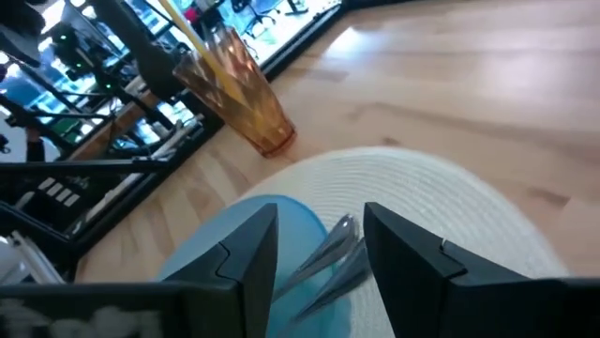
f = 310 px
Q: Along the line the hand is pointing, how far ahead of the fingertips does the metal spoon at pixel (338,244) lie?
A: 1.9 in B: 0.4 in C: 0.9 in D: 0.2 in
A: A
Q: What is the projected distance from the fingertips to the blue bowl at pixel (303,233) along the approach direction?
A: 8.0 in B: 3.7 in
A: B
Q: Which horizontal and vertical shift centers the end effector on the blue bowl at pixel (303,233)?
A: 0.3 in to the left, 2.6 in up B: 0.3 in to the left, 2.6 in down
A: B
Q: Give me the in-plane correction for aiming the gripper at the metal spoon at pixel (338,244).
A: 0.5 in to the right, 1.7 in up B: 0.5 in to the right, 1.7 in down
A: B
